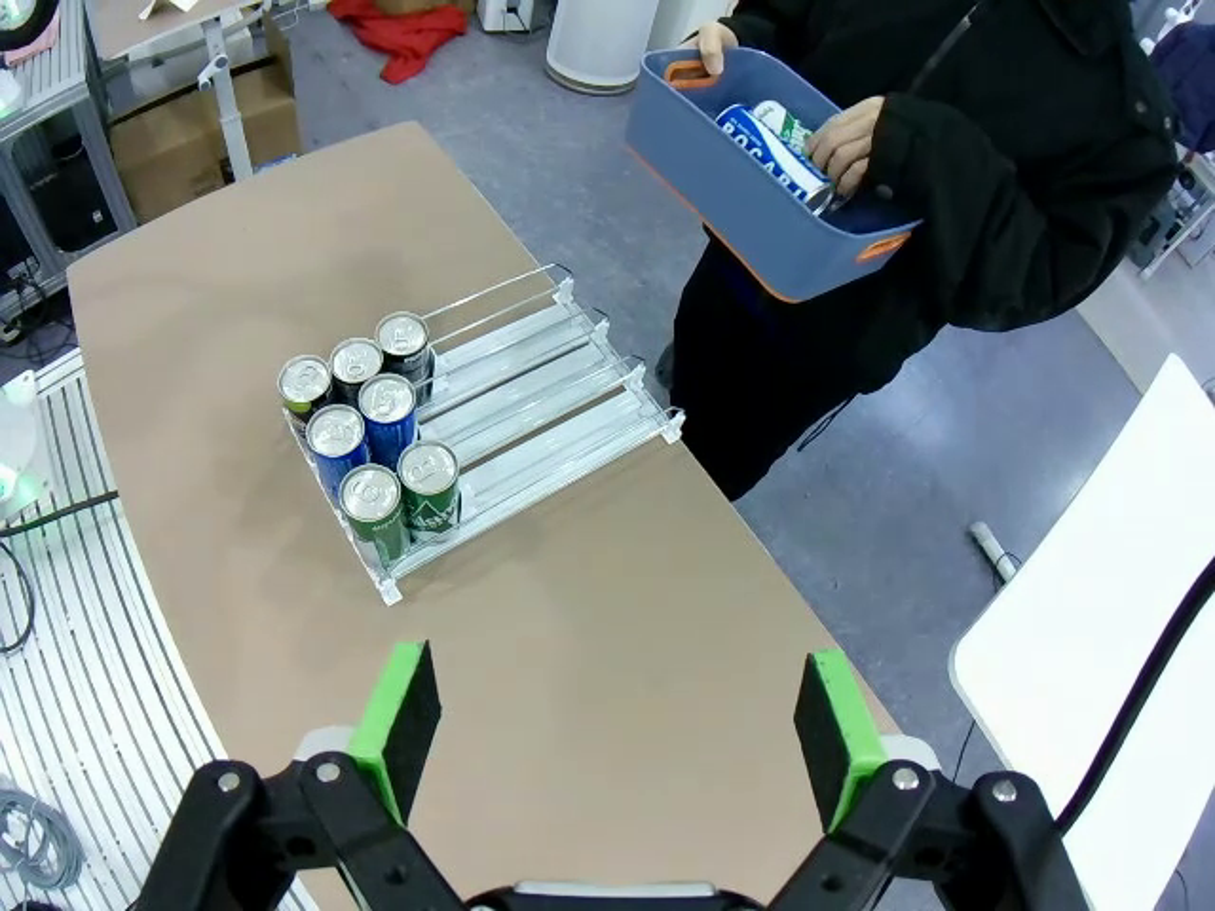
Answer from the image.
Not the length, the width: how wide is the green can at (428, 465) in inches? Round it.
2

